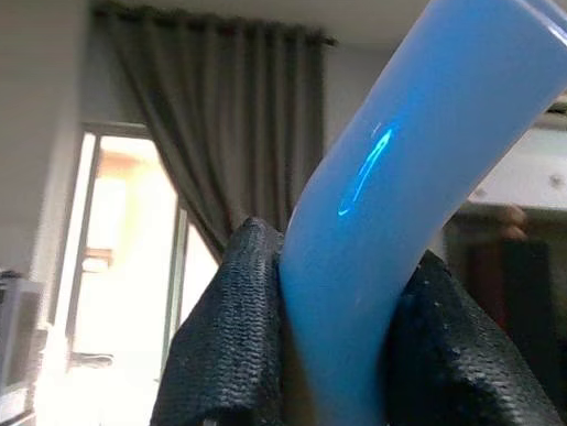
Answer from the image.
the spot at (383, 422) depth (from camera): 7.6 centimetres
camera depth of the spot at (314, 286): 7.0 centimetres
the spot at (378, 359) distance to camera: 7.2 centimetres
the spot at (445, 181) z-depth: 6.7 centimetres
